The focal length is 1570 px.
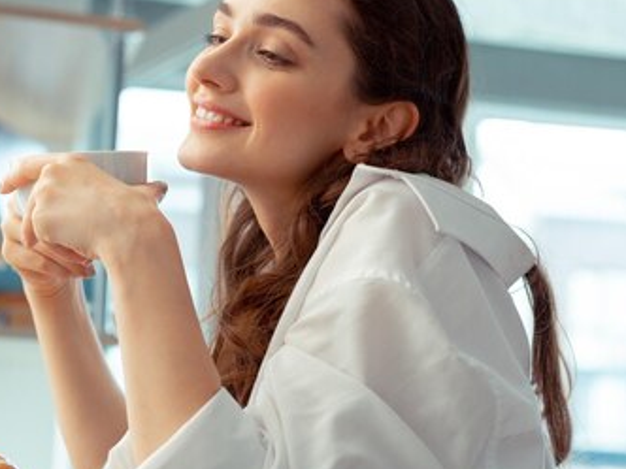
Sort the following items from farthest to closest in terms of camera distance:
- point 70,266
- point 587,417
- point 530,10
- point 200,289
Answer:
point 587,417 → point 530,10 → point 200,289 → point 70,266

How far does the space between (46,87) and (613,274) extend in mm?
3459

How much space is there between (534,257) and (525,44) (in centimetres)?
334

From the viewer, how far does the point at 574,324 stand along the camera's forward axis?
6102mm

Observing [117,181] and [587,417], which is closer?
[117,181]

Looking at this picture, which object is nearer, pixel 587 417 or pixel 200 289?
pixel 200 289

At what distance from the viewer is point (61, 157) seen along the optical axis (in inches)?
46.3

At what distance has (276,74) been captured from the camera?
4.81ft

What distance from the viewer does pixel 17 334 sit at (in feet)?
9.30

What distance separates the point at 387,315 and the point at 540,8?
358cm

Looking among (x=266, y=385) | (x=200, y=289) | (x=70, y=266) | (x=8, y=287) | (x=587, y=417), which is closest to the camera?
(x=266, y=385)

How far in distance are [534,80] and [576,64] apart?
14 centimetres

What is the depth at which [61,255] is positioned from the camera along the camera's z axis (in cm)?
128

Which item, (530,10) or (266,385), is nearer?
(266,385)

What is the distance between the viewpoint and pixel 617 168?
5.75m

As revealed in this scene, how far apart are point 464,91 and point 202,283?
77.7 inches

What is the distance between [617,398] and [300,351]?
510cm

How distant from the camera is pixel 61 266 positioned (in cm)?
133

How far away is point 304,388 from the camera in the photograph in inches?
41.8

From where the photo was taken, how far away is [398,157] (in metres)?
1.54

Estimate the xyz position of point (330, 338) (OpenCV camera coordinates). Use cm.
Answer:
(1, 7, 109)

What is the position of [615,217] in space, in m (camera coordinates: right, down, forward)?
(1.19, -0.07, 6.15)

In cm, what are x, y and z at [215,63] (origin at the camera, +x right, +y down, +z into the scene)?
(-9, -16, 144)
